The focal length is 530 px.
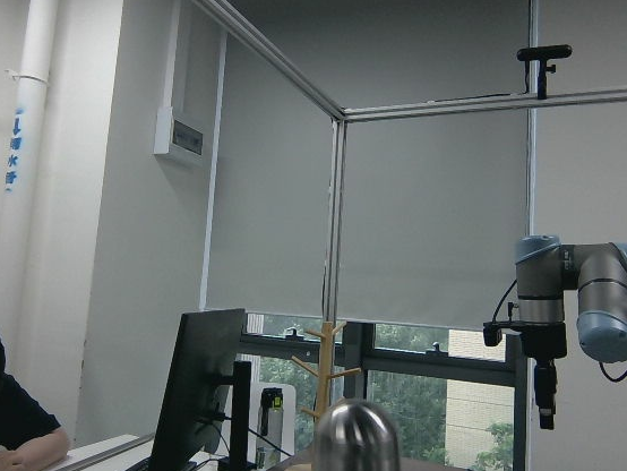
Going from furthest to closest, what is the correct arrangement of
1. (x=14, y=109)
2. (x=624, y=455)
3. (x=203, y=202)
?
(x=203, y=202) → (x=14, y=109) → (x=624, y=455)

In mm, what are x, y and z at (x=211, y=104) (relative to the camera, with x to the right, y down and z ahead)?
(-601, -767, 3101)

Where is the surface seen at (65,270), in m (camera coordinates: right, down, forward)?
(-1.094, 0.152, 2.335)

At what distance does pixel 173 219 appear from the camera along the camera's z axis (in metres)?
2.791

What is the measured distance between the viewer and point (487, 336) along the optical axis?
0.954 m

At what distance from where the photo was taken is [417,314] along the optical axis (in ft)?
8.446

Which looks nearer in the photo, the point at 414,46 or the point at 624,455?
the point at 624,455

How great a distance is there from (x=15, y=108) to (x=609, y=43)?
8.811 feet

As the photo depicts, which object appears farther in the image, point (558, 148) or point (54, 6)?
point (54, 6)

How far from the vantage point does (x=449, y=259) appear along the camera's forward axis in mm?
2540

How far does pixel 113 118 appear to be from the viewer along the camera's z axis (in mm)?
2396

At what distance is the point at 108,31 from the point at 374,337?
6.667ft

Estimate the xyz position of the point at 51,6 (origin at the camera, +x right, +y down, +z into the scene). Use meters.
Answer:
(-1.233, -1.080, 2.490)

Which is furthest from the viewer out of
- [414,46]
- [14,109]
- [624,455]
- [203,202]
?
[203,202]

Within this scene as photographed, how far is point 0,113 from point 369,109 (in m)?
1.864

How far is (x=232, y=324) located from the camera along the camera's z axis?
133.3cm

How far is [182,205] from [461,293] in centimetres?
152.3

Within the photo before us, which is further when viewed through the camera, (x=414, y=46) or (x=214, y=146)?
(x=214, y=146)

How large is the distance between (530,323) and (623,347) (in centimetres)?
18.3

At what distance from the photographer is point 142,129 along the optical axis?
101.26 inches

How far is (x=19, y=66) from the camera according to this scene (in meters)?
2.528

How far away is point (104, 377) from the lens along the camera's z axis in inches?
91.82

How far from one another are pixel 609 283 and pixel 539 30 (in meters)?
1.998
